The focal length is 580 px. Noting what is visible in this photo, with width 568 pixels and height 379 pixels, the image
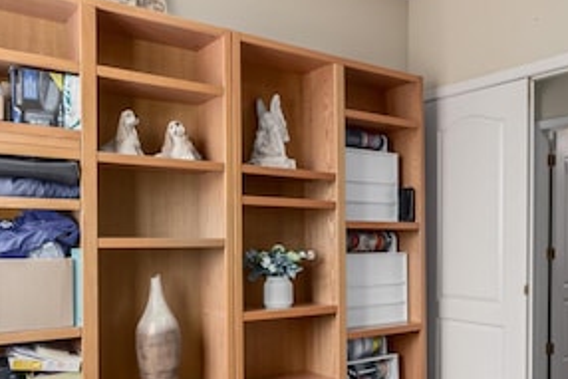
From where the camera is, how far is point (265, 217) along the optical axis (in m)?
3.24

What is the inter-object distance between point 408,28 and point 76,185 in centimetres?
254

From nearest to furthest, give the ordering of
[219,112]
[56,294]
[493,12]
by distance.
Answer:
[56,294] → [219,112] → [493,12]

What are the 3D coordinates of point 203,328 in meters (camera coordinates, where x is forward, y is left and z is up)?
(2.88, 0.39, -0.71)

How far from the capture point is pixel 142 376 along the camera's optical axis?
101 inches

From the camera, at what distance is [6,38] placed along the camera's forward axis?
2594 millimetres

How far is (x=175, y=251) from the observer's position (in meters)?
2.90

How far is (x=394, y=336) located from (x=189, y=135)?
1.71 m

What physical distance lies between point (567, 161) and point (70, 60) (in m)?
4.05

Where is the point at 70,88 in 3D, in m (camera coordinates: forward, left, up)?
(2.46, 0.84, 0.39)

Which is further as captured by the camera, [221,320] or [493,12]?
[493,12]

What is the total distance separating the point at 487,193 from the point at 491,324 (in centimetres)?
77

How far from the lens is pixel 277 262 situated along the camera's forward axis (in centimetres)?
291

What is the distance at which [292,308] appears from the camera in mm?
2893

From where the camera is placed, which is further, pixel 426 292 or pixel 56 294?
pixel 426 292

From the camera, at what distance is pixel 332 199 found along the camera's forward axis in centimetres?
307

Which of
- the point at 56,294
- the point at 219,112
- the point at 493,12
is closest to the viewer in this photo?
the point at 56,294

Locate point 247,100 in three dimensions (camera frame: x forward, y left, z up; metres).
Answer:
(3.23, 0.18, 0.47)

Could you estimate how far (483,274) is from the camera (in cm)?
327

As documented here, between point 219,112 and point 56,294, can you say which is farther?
point 219,112

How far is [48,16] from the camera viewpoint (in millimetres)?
2662

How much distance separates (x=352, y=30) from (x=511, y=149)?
1.26m

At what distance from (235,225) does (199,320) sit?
57 cm
